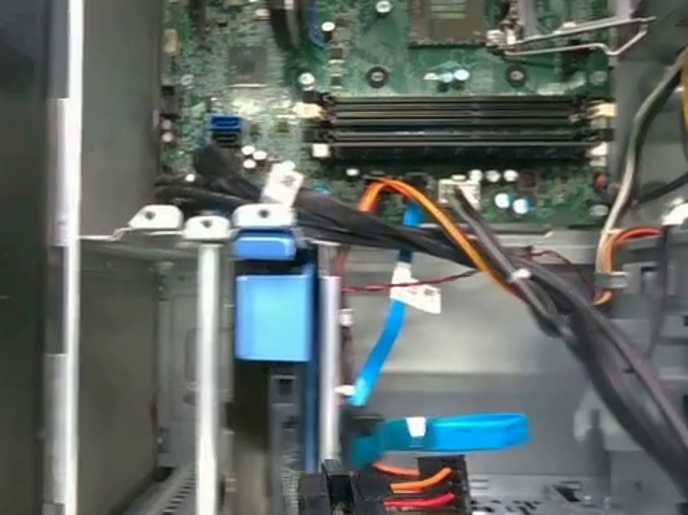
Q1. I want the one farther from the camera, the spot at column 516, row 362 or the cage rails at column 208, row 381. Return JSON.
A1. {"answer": "spot at column 516, row 362"}

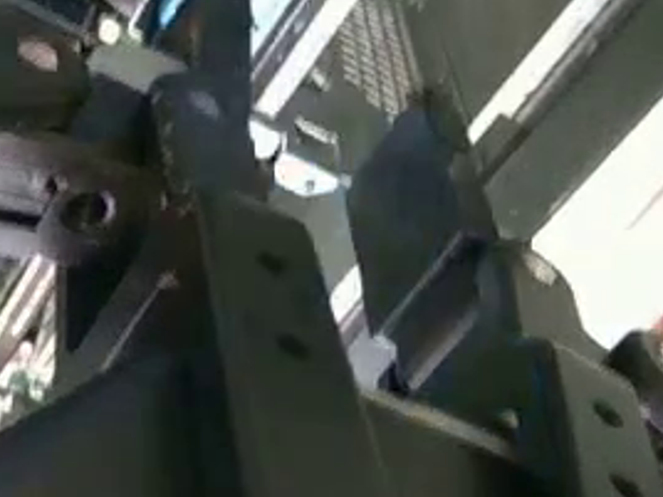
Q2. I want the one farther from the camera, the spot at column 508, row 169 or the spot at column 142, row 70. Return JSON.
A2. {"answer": "spot at column 508, row 169"}

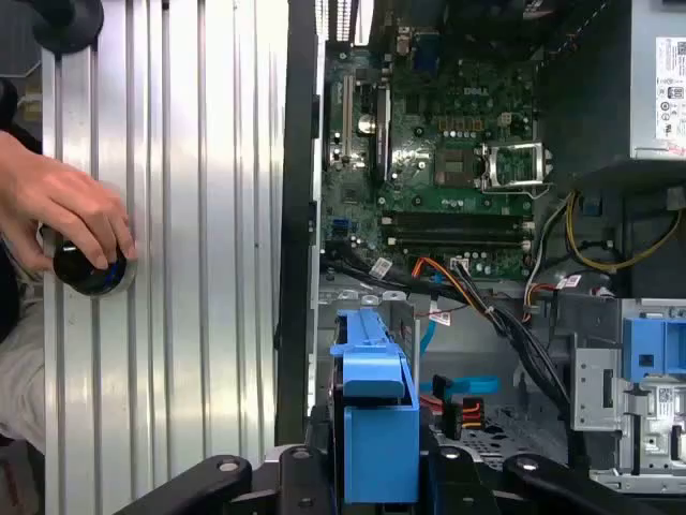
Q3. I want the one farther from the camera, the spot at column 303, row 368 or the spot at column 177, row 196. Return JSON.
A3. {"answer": "spot at column 177, row 196"}

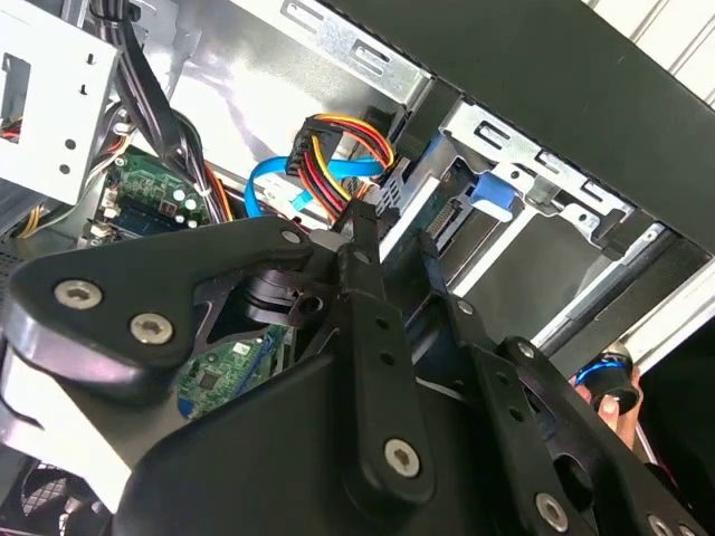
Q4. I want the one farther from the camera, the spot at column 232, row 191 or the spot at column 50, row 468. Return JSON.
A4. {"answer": "spot at column 50, row 468"}

